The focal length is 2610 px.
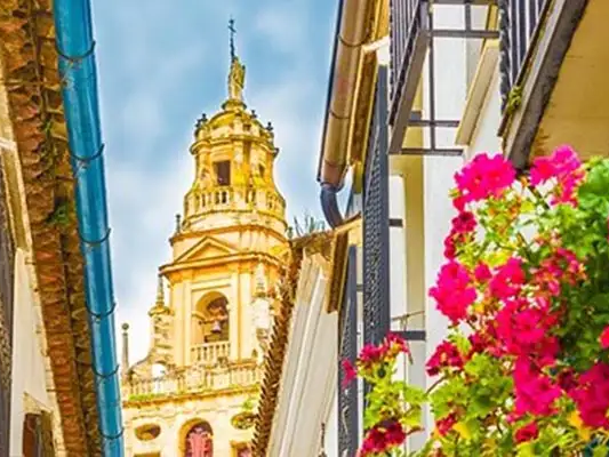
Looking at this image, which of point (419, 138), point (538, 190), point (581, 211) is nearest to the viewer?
point (581, 211)

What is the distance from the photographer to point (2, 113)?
1309 centimetres

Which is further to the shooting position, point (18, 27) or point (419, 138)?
point (419, 138)

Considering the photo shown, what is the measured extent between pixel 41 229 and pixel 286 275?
9288 millimetres

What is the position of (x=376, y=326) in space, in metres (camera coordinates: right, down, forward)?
(0.41, 0.55, 14.75)

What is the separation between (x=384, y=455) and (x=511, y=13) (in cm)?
179

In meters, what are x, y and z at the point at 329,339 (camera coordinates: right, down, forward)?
(0.22, 0.98, 23.01)

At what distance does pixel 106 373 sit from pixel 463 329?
8.00m

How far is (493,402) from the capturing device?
675cm

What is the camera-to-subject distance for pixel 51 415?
18.3 metres

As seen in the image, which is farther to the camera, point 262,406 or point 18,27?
point 262,406

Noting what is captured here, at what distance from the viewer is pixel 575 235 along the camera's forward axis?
6.05 m

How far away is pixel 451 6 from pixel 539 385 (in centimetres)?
739

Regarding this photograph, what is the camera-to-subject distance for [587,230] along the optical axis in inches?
237

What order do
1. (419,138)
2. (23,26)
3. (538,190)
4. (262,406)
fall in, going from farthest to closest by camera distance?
(262,406), (419,138), (23,26), (538,190)

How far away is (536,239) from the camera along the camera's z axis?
641 cm

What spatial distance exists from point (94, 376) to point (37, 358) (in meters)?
1.74

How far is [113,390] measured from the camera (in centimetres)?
2004

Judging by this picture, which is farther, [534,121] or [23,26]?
[23,26]

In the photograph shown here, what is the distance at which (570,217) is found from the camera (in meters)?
6.04

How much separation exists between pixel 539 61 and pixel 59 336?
33.4 ft

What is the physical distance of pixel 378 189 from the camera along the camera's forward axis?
48.4 ft

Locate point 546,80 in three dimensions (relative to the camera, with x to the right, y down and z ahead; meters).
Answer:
(0.75, -0.46, 8.02)
